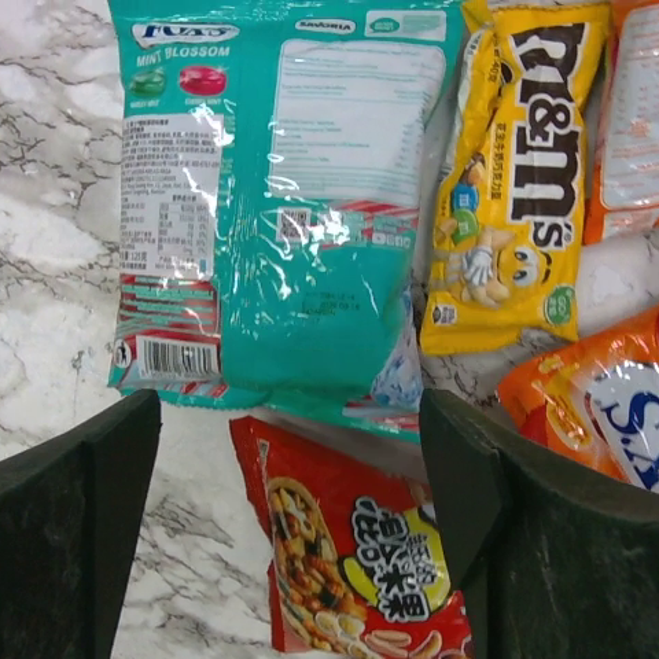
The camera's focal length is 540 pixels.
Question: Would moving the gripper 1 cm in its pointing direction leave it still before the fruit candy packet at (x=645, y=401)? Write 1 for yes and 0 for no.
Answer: 1

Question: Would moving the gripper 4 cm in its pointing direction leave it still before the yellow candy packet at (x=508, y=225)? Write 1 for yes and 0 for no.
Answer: 1

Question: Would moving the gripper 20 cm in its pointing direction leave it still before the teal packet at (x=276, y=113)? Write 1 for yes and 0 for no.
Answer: 0

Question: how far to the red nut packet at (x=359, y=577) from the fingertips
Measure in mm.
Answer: ~80 mm

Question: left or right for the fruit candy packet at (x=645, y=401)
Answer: Right

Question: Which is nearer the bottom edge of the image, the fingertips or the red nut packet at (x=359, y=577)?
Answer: The red nut packet at (x=359, y=577)

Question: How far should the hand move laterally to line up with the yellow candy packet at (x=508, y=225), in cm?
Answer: Right by 7.7 cm

